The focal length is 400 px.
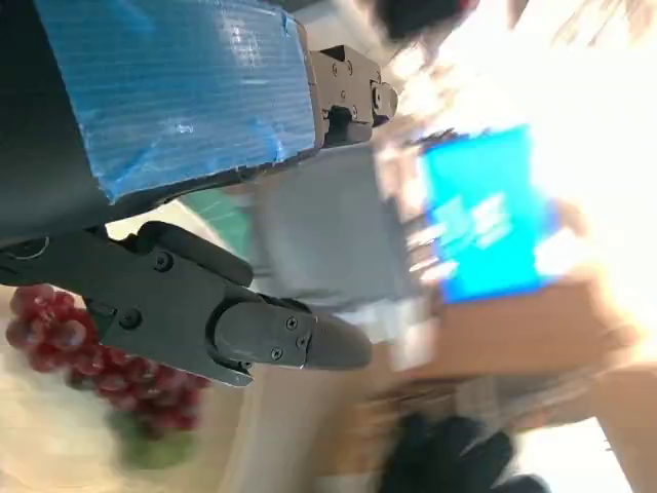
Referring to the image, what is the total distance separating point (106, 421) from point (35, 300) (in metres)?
0.102

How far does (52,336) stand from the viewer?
232 mm

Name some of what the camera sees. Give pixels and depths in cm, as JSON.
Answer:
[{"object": "plate", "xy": [62, 452], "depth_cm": 24.5}, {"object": "grapes", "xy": [92, 361], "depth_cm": 23.9}]

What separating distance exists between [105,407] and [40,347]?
71 mm

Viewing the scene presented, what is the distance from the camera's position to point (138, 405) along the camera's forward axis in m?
0.285

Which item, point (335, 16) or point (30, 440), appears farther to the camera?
point (335, 16)

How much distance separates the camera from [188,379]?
28.5 centimetres

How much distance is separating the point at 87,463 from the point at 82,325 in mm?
94

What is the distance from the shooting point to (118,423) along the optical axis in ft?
0.937

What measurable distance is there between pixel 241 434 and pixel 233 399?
0.031 metres

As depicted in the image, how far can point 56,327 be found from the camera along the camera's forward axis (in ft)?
0.769

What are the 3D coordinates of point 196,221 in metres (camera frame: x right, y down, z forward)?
(-0.112, -0.024, 0.344)

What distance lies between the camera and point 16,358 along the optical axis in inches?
8.97

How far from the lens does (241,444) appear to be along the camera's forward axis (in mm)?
342

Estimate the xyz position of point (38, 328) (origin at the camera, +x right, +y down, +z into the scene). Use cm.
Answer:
(-16.7, 4.6, 23.0)

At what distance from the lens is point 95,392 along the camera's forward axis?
10.51 inches
